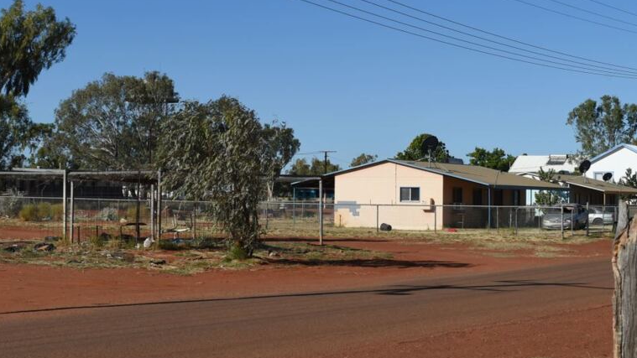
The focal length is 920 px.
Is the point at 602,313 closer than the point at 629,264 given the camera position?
No

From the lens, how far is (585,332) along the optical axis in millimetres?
14064

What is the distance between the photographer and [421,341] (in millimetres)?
12881

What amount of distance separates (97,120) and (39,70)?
41447mm

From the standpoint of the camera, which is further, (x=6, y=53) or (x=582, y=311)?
(x=6, y=53)

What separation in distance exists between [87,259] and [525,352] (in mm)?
17775

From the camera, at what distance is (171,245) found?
31.4 m

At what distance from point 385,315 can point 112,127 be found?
6579cm

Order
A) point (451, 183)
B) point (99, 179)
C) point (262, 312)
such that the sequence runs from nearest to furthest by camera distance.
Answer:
point (262, 312) → point (99, 179) → point (451, 183)

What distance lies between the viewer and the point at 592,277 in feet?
79.7

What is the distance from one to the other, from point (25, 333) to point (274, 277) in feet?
38.1

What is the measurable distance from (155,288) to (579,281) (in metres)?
10.6

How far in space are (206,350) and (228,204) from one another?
15697 millimetres

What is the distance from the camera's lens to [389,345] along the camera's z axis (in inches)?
493

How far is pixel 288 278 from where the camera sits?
78.2 ft

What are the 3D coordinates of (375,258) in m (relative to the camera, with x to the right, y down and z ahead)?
(1.92, 2.68, 30.92)

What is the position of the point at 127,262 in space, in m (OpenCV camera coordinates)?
(-5.47, 2.41, 26.67)

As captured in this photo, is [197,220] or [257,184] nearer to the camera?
[257,184]

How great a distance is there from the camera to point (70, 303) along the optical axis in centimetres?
1705

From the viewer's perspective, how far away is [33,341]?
12.3 m

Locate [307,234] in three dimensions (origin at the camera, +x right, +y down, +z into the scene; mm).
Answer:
(-550, 2828, 47090)

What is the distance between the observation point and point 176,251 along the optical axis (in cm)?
3040

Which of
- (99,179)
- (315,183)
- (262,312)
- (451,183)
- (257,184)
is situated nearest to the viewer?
(262,312)
